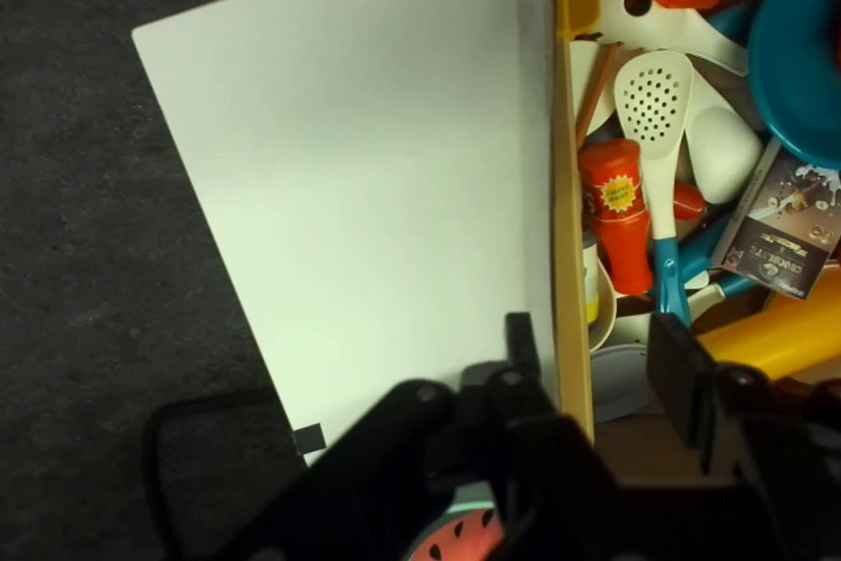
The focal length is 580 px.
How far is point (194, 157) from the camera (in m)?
0.322
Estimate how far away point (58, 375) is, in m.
1.190
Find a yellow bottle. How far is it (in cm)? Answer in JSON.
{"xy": [793, 336], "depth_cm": 29.8}
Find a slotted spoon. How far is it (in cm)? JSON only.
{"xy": [656, 75], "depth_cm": 28.3}
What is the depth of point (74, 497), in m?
1.276
